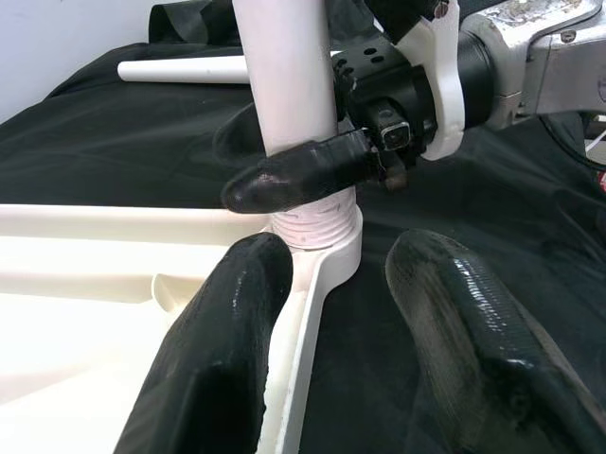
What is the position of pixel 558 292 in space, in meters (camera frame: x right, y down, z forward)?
(0.151, 0.039, 0.233)

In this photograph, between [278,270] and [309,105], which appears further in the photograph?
[309,105]

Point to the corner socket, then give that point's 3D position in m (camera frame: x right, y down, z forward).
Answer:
[328, 249], at (0.012, 0.013, 0.231)

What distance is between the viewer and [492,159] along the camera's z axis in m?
0.322

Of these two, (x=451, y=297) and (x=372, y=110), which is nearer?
(x=451, y=297)

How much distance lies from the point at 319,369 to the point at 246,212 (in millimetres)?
100

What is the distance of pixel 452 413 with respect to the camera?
6.6cm

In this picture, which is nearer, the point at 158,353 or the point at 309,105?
the point at 158,353

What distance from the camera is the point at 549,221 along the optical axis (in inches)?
10.63

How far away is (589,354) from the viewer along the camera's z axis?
0.208 metres

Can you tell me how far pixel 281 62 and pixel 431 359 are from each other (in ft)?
0.440

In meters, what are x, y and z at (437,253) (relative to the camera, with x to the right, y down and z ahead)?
(0.026, 0.005, 0.077)

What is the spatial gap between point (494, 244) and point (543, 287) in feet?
0.131

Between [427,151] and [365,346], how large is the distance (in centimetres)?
11.6

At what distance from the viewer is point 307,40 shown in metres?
0.158

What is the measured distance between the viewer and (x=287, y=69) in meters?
0.163

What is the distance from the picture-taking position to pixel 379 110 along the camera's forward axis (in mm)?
176

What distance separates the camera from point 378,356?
223 millimetres
